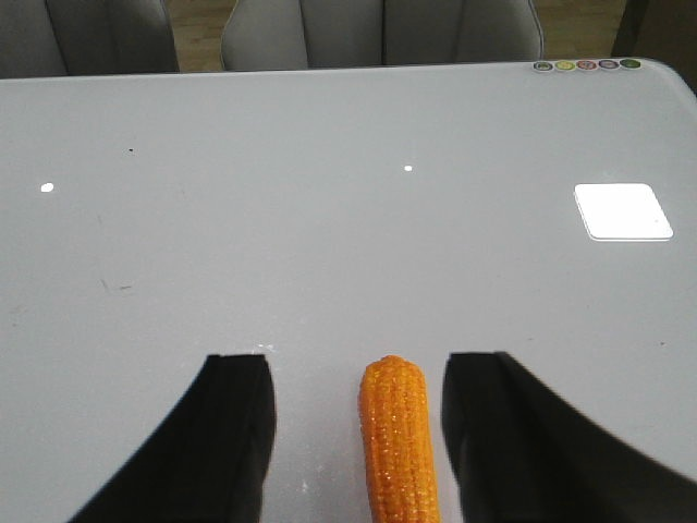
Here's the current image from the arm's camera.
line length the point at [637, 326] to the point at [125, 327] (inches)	16.4
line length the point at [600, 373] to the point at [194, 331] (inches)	12.5
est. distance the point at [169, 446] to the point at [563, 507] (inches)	2.3
